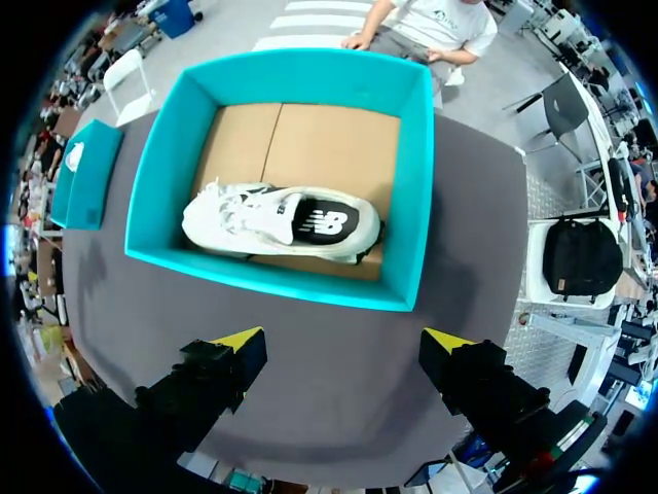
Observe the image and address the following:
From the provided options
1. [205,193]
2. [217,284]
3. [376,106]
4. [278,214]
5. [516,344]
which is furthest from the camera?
[516,344]

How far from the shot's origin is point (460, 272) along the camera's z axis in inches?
13.25

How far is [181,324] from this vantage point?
324mm

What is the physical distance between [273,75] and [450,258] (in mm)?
411

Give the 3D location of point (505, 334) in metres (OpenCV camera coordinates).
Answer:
(0.348, 0.176, 0.346)

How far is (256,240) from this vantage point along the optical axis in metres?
0.221

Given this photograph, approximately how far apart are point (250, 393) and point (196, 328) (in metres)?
0.163

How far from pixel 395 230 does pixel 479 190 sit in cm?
21.1

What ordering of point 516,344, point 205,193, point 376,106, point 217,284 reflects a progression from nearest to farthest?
1. point 205,193
2. point 376,106
3. point 217,284
4. point 516,344

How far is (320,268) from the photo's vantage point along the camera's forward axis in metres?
0.325

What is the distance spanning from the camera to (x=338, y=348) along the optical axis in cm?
33.3

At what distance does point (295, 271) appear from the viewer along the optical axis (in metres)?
0.307

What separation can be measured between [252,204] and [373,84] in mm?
242

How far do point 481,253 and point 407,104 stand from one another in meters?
0.285

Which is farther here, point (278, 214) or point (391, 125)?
point (391, 125)

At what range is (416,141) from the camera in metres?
0.222

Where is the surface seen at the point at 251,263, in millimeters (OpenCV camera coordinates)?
(-132, 15, 292)

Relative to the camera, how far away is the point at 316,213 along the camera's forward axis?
277mm

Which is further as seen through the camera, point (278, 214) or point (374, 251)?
point (374, 251)

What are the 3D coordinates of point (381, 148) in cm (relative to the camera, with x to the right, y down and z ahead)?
(6.2, -17.0, 32.0)

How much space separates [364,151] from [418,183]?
15.2 cm

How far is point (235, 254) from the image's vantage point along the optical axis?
30.7 centimetres
